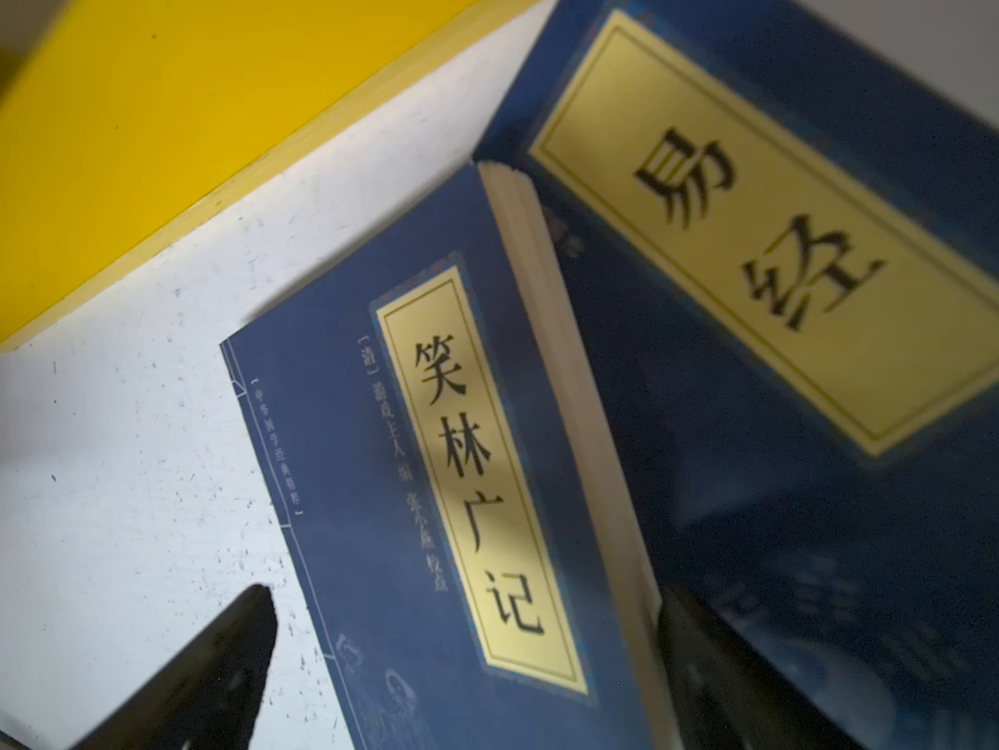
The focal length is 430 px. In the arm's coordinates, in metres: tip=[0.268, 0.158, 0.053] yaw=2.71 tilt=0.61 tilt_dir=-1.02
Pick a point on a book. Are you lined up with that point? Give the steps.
Book: at (425, 417)
Where the gripper would land, going straight down: (490, 572)
Error right in the picture ≈ -0.019 m
Error up in the picture ≈ 0.034 m
Picture right, in the arm's axes = (cos(yaw), sin(yaw)) = (cos(2.71), sin(2.71)) = (-0.908, 0.418)
Picture up, in the arm's axes = (-sin(yaw), cos(yaw)) = (-0.418, -0.908)
Move = error right × picture right + error up × picture up = -0.019 × (-0.908, 0.418) + 0.034 × (-0.418, -0.908) = (0.003, -0.039) m
Target = tip + move = (0.268, 0.158) + (0.003, -0.039) = (0.271, 0.119) m
Distance to move = √(0.003² + (-0.039)²) = 0.039 m
Lined up (within 0.02 m)? 0.039 ≥ 0.02, so no
